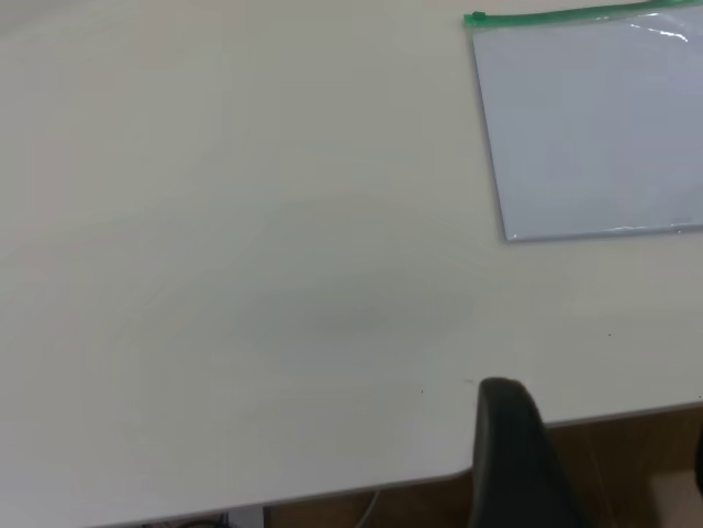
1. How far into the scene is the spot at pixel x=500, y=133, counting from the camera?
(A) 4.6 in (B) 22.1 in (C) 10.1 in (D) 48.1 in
B
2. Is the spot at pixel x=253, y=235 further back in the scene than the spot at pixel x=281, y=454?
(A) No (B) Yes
B
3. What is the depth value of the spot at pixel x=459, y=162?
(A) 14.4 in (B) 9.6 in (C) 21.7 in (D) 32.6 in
C
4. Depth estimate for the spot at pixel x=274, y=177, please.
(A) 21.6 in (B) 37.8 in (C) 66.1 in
A
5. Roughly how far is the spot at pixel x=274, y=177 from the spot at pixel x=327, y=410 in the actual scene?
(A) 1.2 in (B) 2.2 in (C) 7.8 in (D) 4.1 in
C
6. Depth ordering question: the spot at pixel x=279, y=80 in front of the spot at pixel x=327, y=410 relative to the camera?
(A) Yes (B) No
B
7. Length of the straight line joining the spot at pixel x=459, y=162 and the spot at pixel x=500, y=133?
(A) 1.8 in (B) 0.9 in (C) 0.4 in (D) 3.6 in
A
